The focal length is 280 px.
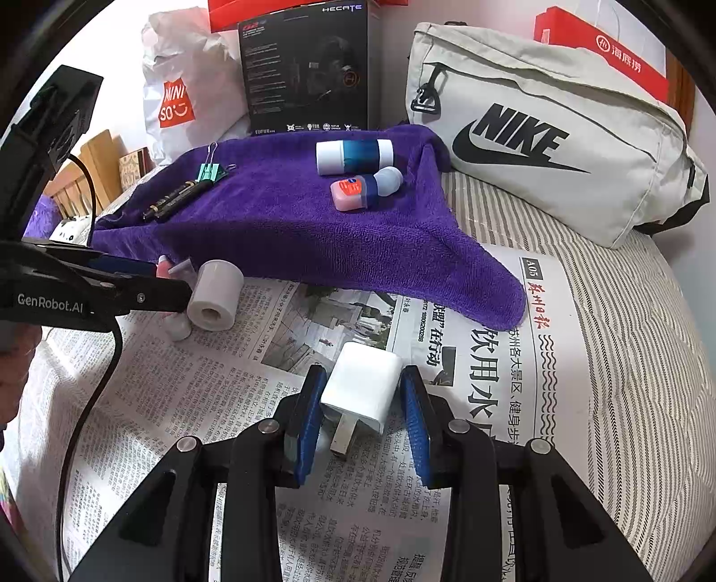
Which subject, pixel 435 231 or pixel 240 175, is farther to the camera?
pixel 240 175

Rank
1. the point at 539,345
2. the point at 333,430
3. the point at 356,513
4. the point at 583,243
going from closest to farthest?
the point at 356,513, the point at 333,430, the point at 539,345, the point at 583,243

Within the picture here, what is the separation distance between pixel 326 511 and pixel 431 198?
185 millimetres

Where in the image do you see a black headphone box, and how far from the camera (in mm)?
(309, 72), 293 mm

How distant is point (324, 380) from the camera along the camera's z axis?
4.23 inches

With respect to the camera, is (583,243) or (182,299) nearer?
(182,299)

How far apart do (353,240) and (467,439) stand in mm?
108

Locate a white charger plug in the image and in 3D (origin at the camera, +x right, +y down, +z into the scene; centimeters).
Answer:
(362, 385), at (-0.1, 3.1, 10.1)

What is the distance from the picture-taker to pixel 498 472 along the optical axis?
0.061m

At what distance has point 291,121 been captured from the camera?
14.33 inches

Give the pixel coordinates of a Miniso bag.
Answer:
(184, 90)

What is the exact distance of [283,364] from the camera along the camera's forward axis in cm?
13.2

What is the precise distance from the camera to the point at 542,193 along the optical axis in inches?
8.56

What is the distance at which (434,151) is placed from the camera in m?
0.255

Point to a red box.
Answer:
[617, 49]

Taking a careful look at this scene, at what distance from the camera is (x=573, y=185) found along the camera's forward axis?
18.7 centimetres

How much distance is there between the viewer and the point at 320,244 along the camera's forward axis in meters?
0.145

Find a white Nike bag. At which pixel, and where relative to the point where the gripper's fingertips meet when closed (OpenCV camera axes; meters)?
(550,143), offset (0.173, -0.186, 0.051)

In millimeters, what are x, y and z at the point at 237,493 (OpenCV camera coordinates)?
(-29, 44, 48)

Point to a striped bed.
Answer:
(626,358)

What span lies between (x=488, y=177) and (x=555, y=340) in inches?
7.91

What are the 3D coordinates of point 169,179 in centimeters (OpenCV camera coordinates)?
(-25.3, -16.3, 26.5)

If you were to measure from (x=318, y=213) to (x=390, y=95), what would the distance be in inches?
12.94
